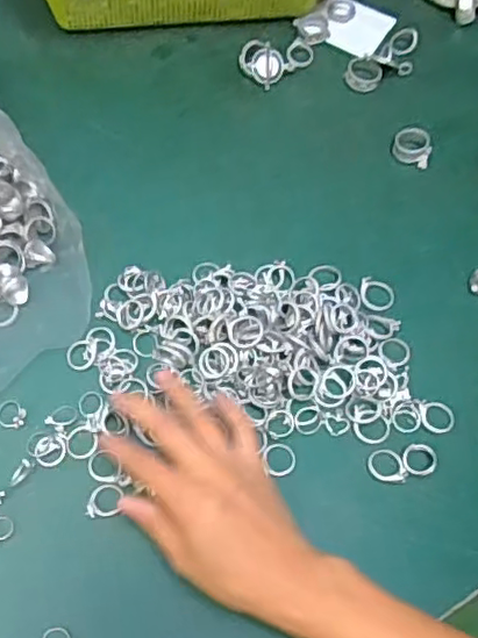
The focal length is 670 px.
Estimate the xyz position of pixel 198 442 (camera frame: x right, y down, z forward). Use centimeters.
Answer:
(-2.3, 7.0, 37.2)

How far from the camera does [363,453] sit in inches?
17.13

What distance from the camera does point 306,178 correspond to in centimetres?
56.7

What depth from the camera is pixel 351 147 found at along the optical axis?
1.908 ft

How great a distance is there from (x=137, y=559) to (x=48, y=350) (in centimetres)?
16.2

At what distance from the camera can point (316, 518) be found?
16.10 inches

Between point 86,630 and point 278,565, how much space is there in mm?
128

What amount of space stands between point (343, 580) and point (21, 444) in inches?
8.76

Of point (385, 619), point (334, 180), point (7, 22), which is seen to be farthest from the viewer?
point (7, 22)

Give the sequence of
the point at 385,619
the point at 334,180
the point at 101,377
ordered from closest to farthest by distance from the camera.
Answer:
the point at 385,619 < the point at 101,377 < the point at 334,180

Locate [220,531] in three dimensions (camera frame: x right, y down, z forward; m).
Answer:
(-0.009, 0.113, 0.339)

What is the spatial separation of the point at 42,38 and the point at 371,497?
1.529 feet

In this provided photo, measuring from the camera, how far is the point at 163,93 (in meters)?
0.583

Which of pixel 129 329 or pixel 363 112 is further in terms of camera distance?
pixel 363 112

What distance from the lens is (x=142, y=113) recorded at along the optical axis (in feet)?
1.859

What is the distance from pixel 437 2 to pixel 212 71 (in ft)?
0.683

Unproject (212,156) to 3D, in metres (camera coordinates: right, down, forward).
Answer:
(-0.024, -0.121, 0.565)

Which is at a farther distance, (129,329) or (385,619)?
(129,329)

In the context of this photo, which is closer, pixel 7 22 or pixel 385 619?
pixel 385 619

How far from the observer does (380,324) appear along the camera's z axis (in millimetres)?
479

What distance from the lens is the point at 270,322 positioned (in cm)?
46.8

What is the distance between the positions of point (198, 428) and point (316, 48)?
38.1 centimetres

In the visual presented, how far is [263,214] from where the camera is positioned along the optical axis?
552 millimetres
